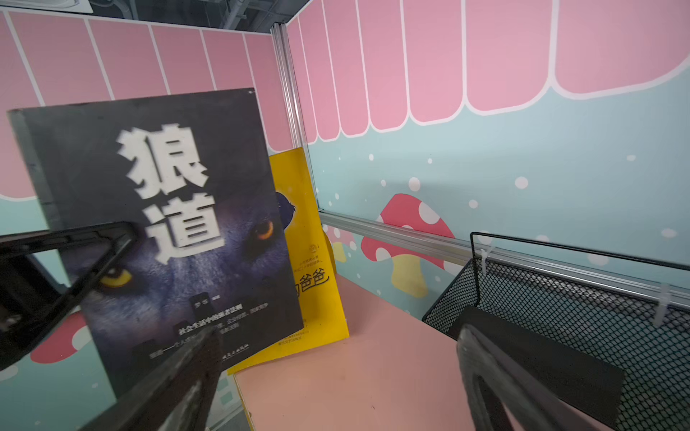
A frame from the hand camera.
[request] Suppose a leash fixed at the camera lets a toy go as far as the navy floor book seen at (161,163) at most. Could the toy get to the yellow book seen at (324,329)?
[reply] No.
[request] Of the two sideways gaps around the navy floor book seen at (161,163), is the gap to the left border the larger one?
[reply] No.
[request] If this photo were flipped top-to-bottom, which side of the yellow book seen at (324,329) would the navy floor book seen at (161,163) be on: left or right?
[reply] Left.
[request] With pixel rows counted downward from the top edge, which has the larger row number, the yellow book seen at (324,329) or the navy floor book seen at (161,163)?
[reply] The yellow book.
